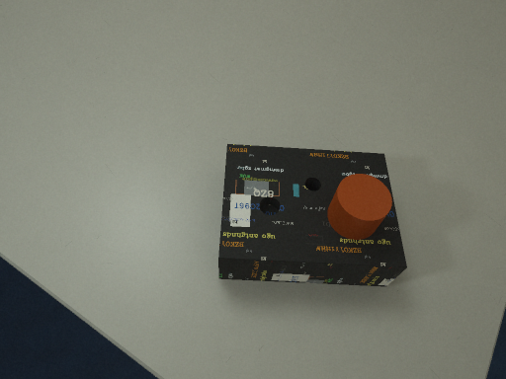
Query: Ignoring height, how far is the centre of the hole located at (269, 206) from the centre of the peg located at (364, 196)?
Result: about 2.7 inches
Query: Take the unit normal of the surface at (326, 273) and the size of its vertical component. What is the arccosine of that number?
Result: about 90°
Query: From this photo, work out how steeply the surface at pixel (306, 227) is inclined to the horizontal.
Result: about 0°
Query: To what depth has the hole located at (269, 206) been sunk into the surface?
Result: about 0.5 inches
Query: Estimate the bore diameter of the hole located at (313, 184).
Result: about 0.6 inches
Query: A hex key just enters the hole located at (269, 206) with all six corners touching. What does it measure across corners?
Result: about 0.7 inches
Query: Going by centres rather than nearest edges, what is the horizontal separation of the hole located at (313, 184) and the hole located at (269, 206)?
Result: about 1.7 inches
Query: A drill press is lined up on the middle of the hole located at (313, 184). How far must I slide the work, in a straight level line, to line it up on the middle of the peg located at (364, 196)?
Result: about 1.7 inches
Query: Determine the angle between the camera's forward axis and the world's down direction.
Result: about 33°
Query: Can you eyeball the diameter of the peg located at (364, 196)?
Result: about 1.6 inches
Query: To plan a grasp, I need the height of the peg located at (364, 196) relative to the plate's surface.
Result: about 1.3 inches
